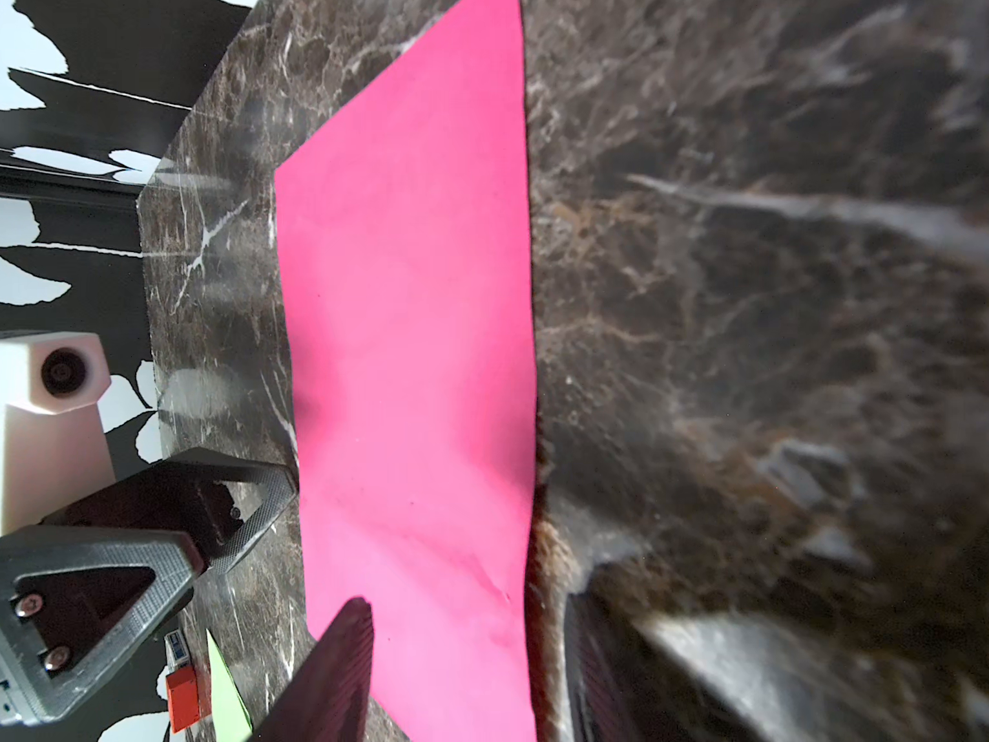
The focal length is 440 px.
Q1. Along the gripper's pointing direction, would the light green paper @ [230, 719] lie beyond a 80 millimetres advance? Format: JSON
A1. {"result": true}

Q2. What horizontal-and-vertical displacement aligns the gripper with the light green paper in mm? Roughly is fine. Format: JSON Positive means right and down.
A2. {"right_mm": -209, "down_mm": 348}

